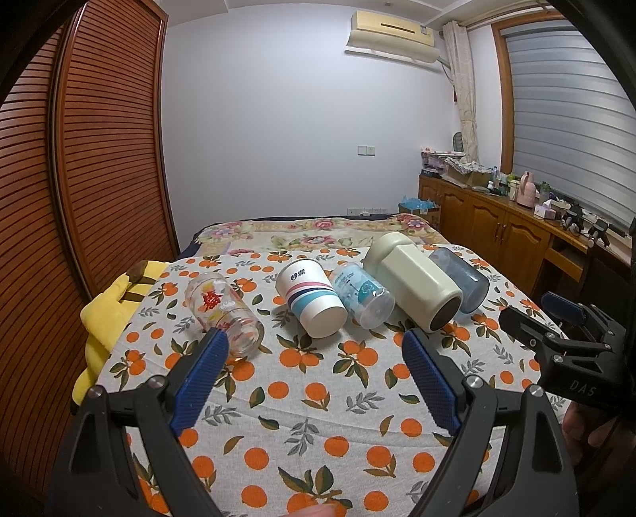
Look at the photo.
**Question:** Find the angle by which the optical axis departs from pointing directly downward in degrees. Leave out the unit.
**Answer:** 63

